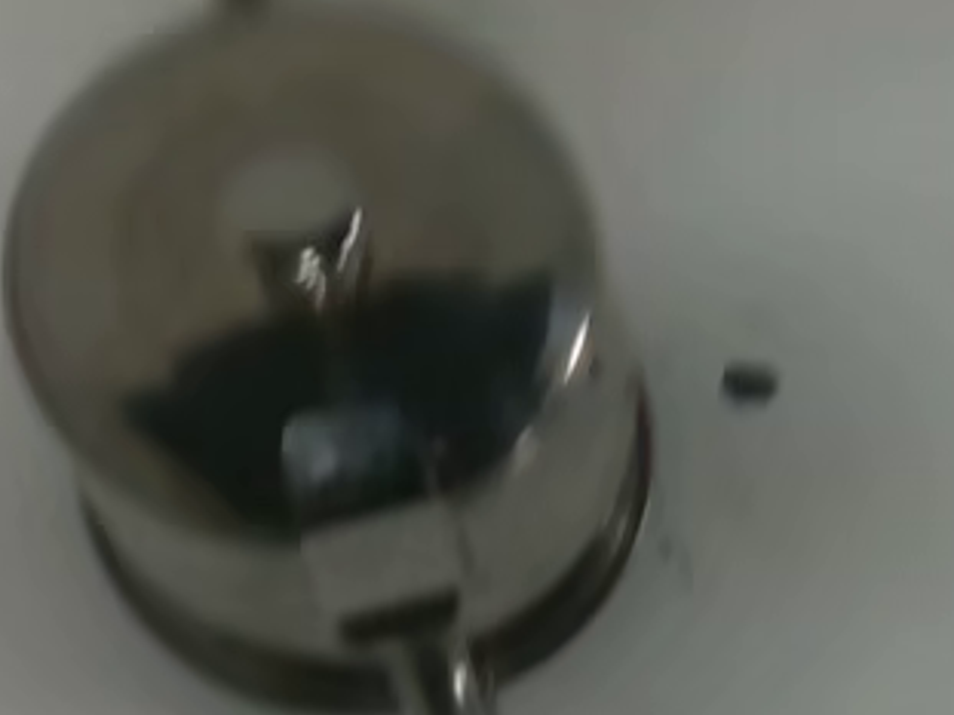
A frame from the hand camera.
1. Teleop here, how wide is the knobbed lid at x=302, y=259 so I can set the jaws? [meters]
I'd estimate 0.075 m.
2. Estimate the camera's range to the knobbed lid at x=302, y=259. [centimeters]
Roughly 23.2 cm from the viewpoint.
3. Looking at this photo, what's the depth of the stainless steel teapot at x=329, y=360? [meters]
0.231 m from the camera.
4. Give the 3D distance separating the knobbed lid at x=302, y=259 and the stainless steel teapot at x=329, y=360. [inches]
Just about 0.5 in.
